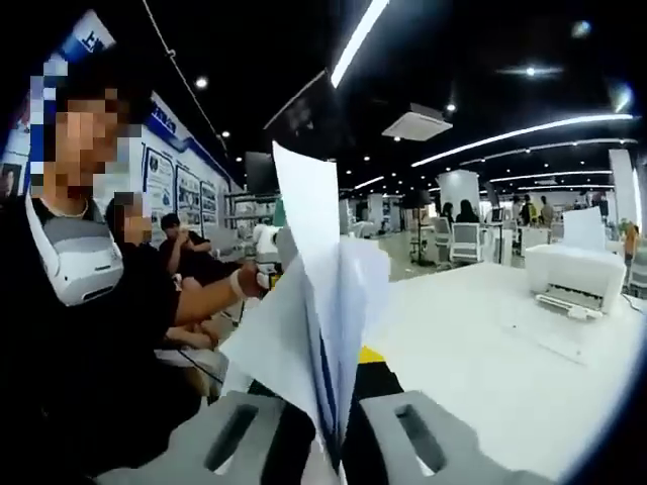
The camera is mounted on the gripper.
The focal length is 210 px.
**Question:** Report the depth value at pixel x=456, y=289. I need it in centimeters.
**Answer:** 63.6cm.

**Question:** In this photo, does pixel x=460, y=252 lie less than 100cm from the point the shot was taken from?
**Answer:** No.

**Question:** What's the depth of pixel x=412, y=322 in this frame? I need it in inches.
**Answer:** 18.1in.

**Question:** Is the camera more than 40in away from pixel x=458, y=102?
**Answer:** Yes.

